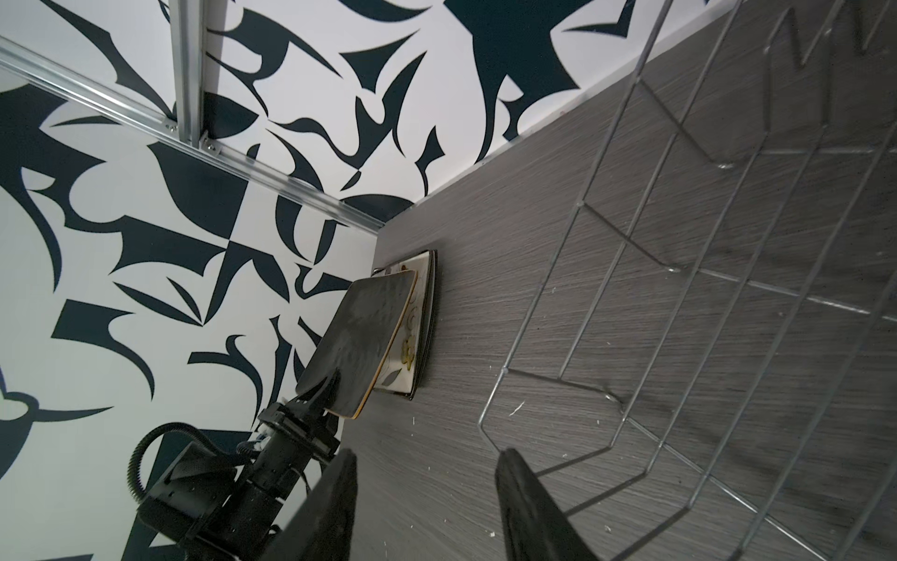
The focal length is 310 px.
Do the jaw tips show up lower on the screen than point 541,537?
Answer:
no
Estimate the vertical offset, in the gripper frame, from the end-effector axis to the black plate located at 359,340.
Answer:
down 18.4cm
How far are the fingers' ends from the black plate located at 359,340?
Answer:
37.3cm
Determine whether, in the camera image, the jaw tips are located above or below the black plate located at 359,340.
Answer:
below
